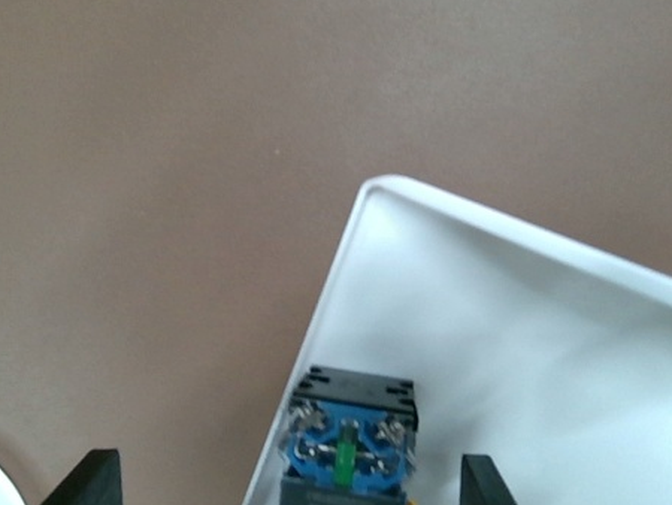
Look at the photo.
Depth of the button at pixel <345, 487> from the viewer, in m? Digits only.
0.151
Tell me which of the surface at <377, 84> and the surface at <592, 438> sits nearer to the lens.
surface at <592, 438>
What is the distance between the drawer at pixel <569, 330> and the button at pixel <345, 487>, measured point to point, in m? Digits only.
0.079
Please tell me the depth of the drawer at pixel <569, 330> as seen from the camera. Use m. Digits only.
0.170
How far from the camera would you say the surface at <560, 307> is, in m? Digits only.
0.169
